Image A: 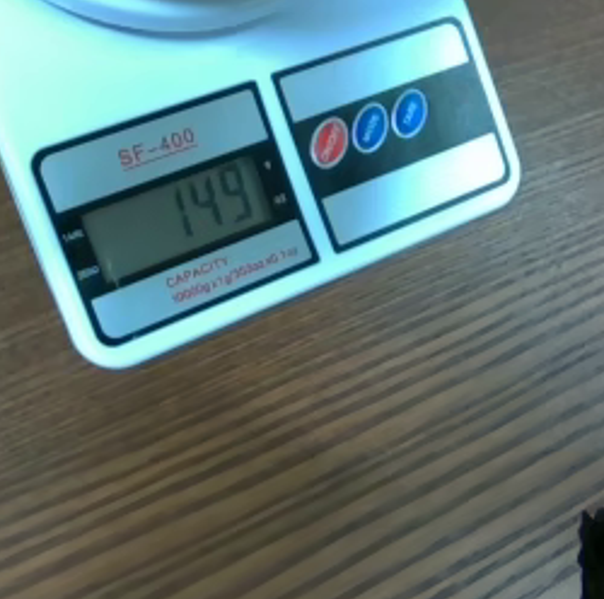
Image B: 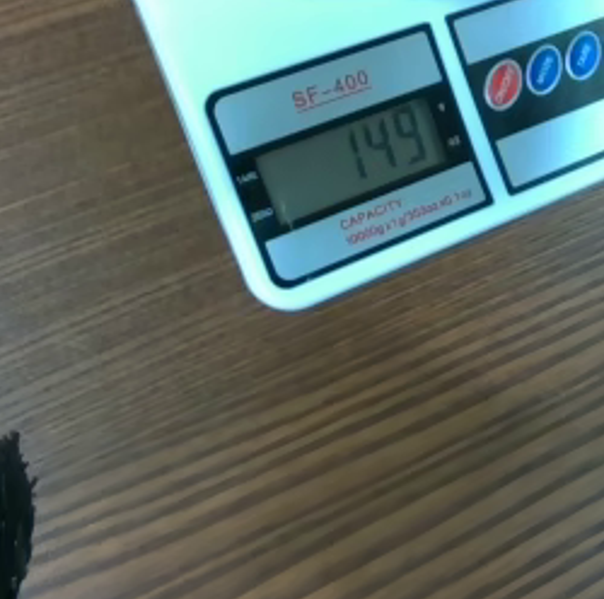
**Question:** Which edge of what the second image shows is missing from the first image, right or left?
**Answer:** Left

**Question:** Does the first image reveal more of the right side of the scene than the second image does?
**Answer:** Yes

